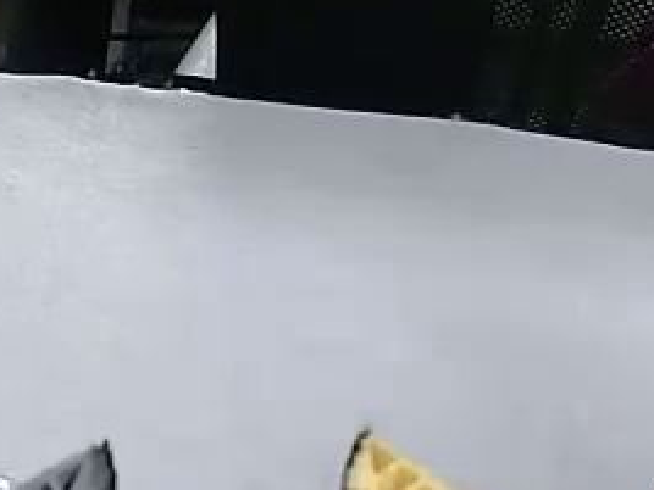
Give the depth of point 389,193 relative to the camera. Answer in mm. 426 millimetres
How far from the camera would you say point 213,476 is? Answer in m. 0.30 metres
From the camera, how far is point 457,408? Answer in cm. 33 centimetres
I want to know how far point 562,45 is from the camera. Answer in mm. 596 millimetres
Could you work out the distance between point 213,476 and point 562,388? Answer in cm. 12 centimetres
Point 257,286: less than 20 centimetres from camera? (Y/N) N
